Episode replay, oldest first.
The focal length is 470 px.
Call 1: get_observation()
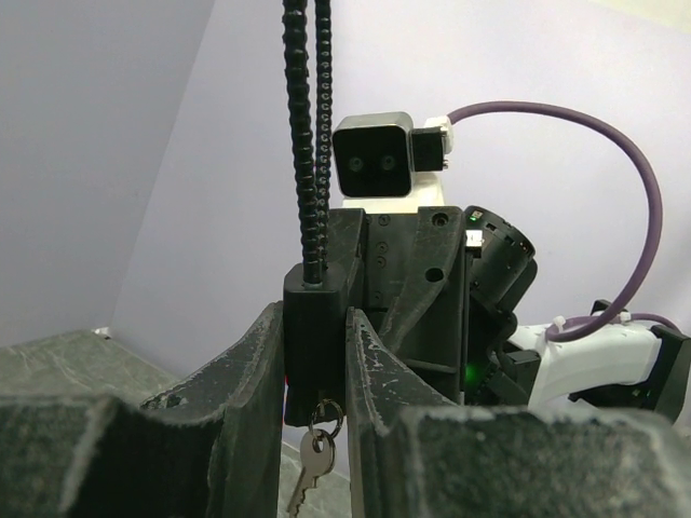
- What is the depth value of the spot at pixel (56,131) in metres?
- 0.683 m
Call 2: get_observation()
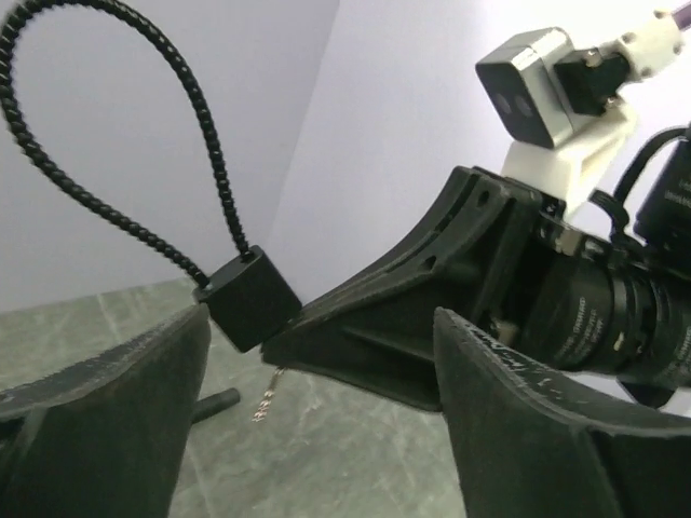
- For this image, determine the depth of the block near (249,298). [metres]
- 0.186 m
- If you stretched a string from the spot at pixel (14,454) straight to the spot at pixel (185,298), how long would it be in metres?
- 0.822 m
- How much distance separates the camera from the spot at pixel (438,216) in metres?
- 0.205 m
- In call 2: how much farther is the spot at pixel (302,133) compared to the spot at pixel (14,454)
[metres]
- 0.907 m
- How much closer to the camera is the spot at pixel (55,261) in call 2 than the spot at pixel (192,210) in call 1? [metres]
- 0.214 m
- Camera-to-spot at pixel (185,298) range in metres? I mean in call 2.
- 0.844 m
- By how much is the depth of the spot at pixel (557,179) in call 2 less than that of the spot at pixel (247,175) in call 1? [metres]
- 0.683 m
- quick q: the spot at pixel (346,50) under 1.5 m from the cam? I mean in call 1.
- Yes
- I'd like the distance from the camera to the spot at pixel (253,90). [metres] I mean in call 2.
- 0.825 m
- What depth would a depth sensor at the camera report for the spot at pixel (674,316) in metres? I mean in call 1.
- 0.721 m
